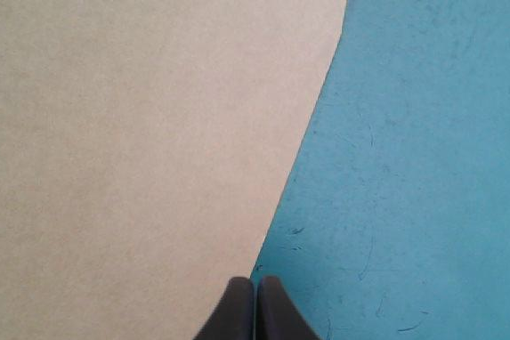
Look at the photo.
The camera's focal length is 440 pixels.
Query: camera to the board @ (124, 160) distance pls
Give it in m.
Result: Looking through the camera, the board @ (124, 160) is about 0.262 m away.
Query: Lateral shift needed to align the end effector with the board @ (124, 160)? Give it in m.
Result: The lateral shift required before the jaws line up with the board @ (124, 160) is 0.075 m to the left.
